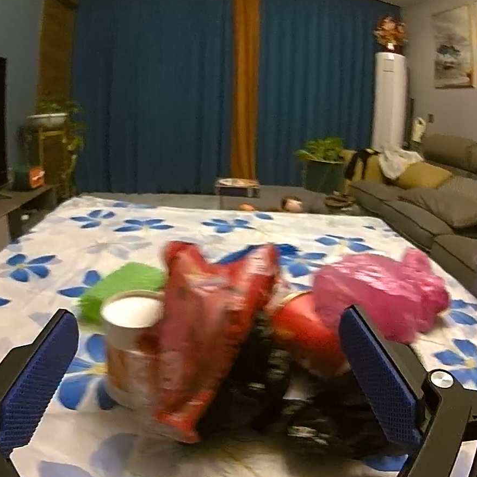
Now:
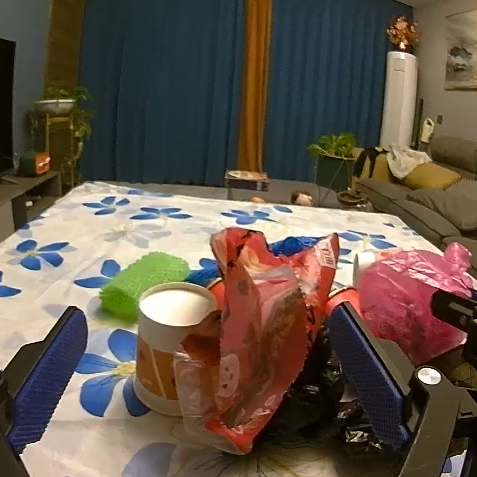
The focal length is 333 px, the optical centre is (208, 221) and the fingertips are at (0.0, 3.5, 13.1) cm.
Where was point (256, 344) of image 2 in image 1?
[198, 343]
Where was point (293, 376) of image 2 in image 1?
[226, 373]
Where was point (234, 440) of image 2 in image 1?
[178, 428]
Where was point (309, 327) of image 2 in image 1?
[236, 328]
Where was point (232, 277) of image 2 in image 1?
[172, 284]
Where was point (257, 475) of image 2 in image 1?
[210, 464]
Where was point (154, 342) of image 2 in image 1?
[115, 342]
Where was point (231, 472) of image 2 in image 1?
[187, 461]
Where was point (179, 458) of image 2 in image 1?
[139, 447]
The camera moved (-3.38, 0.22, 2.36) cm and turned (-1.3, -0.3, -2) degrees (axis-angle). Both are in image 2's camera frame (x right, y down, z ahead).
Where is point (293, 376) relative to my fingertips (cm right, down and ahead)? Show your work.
In image 1: (226, 373)
Lens distortion: too large to triangulate
Depth by eye ≈ 14.0 cm
Right of the camera ≈ 4.0 cm
Down from the camera ≈ 7.3 cm
From the fingertips = (right, down, depth) - fingertips = (4.0, 7.3, 14.0) - (0.0, 3.5, 13.1) = (4.0, 3.8, 0.9) cm
Would closing now pinch that exact spot? no
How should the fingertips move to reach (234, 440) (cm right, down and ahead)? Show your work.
In image 1: (178, 428)
Lens distortion: too large to triangulate
Depth by eye ≈ 14.2 cm
Right of the camera ≈ 1.3 cm
Down from the camera ≈ 11.1 cm
From the fingertips = (right, down, depth) - fingertips = (1.3, 11.1, 14.2) - (0.0, 3.5, 13.1) = (1.3, 7.6, 1.1) cm
Would closing now pinch that exact spot? no
